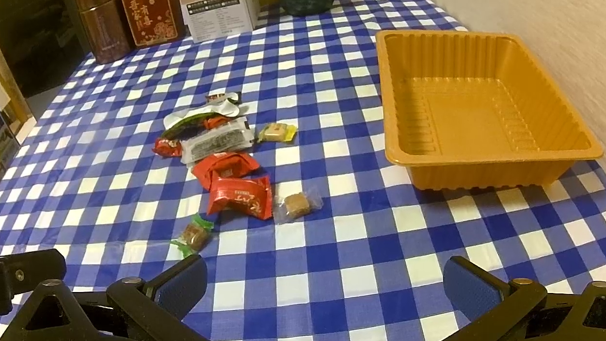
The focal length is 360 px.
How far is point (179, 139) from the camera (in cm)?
45.4
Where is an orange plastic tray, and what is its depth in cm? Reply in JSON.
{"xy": [475, 113], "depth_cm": 43.2}
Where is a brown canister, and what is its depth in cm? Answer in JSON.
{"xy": [98, 1], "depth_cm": 61.0}
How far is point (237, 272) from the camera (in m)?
0.305
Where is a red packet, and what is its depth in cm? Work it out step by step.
Position in the image: (249, 196)
Opposite edges: (210, 194), (272, 198)
Apparent size = √((272 − 210)² + (198 − 194)²) = 62 px
Physical size ≈ 6.2 cm
Distance = focal length × physical size ÷ apparent size = 360 × 6.2 ÷ 62 = 36.0 cm
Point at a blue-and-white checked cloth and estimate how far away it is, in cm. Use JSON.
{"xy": [349, 279], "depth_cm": 29.0}
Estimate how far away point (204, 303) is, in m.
0.284
